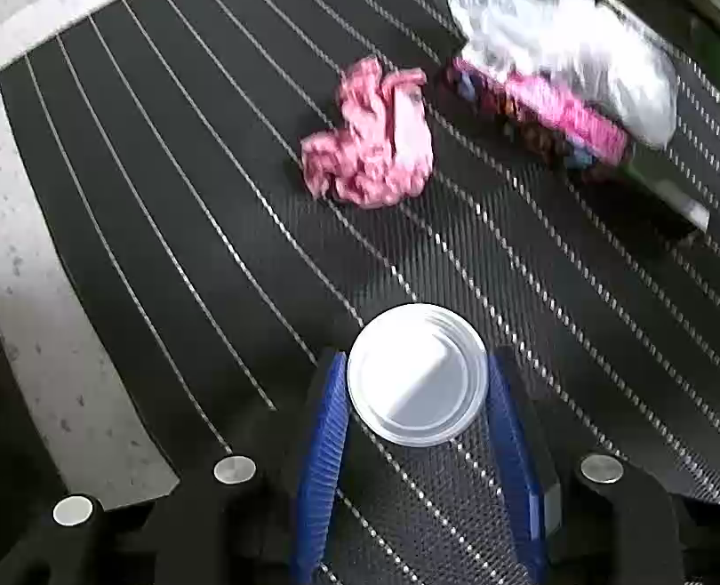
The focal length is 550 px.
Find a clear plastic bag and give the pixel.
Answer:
(567, 44)

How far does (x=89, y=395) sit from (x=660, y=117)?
242 millimetres

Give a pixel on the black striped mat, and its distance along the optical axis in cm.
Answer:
[234, 182], 20.6 cm

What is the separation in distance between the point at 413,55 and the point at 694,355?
178 mm

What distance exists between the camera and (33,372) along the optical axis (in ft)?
0.59

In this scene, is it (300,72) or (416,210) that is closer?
(416,210)

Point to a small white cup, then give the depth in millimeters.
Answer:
(418, 373), 125 millimeters

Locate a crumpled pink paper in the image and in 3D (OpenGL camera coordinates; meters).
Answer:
(372, 144), at (0.004, 0.048, -0.173)

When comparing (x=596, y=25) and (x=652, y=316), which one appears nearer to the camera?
(x=596, y=25)

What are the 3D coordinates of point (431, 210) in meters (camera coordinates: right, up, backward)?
(0.027, 0.031, -0.203)

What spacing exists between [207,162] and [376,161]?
0.08 m

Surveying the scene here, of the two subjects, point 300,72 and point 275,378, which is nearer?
point 275,378

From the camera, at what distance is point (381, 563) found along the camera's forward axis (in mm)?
164

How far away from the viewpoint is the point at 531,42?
0.17m

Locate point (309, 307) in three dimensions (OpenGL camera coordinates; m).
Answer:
(-0.017, -0.005, -0.191)

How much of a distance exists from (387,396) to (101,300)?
0.404 ft

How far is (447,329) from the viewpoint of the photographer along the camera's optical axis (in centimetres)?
12.7

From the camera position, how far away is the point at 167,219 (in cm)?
20.1

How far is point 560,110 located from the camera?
185 mm

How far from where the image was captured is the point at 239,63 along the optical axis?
227mm

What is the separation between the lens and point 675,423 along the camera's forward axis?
0.18 m
